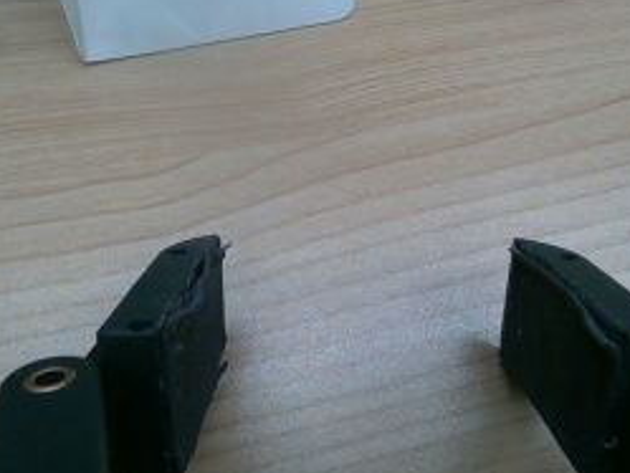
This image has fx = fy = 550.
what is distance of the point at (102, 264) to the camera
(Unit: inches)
roughly 4.6 in

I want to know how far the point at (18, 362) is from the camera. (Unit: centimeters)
roughly 10.4 cm

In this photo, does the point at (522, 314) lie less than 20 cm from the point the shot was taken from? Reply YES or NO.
YES

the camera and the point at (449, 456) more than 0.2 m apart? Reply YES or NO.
NO

